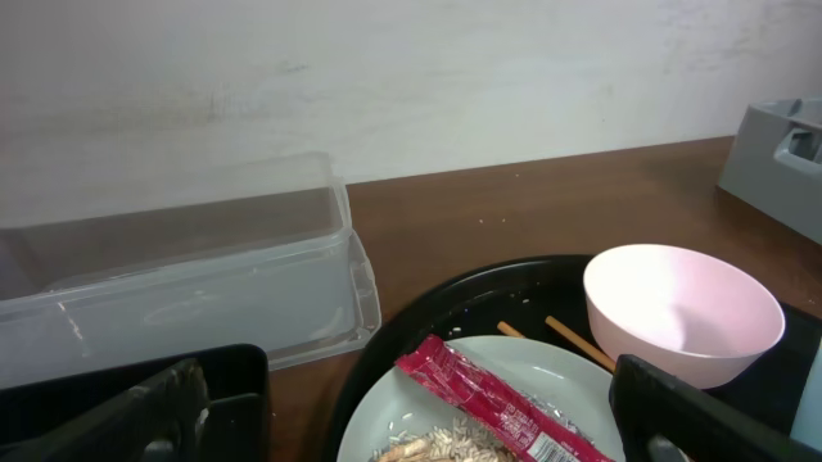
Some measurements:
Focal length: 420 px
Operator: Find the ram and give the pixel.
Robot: ram not found
Operator: Fingertips to the wrapper, what's the distance? I need it in metres. No need to be exact.
Robot: 0.18 meters
Operator: Give a pixel on a bowl, and its distance along the optical axis in metres.
Robot: 681,315, 0.33 meters
